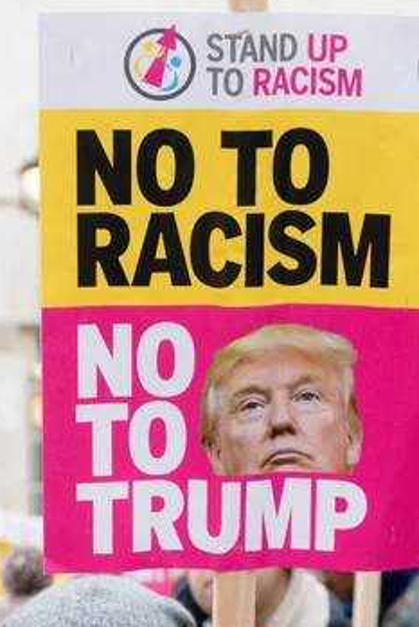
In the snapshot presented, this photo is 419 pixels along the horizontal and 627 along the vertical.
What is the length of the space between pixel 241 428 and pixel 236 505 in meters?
0.13

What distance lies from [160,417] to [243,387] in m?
0.14

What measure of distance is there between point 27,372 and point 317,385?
1550cm

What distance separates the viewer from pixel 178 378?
313 cm

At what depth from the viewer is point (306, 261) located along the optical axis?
314 cm

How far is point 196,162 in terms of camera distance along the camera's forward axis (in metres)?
3.12

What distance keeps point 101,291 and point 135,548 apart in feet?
1.31

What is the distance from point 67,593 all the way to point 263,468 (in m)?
0.44

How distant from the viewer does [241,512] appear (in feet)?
10.2

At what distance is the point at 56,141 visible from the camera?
310cm

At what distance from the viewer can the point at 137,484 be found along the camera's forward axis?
310 cm

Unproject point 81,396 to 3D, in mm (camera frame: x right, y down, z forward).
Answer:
(-196, 127, 3092)

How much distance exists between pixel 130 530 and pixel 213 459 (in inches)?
6.9

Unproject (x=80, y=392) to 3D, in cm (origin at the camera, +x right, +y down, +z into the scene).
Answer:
(-20, 12, 309)

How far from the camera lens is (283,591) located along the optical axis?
4.17m

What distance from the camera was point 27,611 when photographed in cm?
337

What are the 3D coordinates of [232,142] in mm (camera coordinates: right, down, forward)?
(36, -266, 3132)

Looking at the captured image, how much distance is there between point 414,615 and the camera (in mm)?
5509
